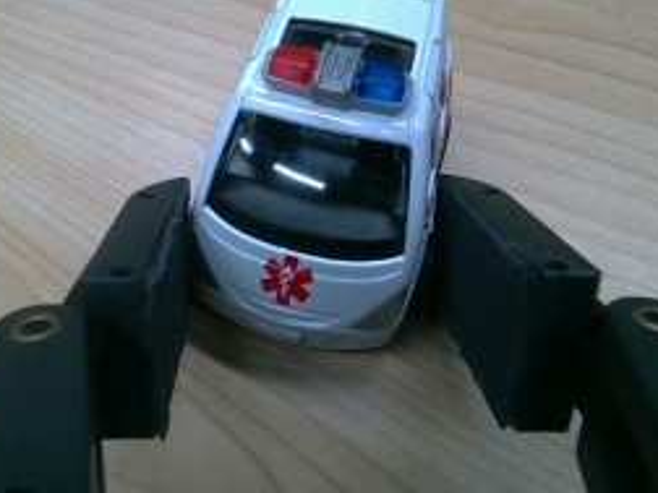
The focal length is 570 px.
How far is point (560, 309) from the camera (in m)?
0.065
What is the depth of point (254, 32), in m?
0.148
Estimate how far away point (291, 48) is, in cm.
8.7
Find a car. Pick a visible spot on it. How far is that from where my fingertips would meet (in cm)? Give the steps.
Where the fingertips would meet: at (310, 212), depth ≈ 11.2 cm
Car: at (314, 199), depth ≈ 8.4 cm
Ahead = object depth - fingertip depth = 8.4 - 11.2 = -2.8 cm
Right of the fingertips ≈ -0.2 cm
Down from the fingertips ≈ -0.4 cm
Distance = √(ahead² + right² + down²) = √((-2.8)² + (-0.2)² + (-0.4)²) = 2.8 cm
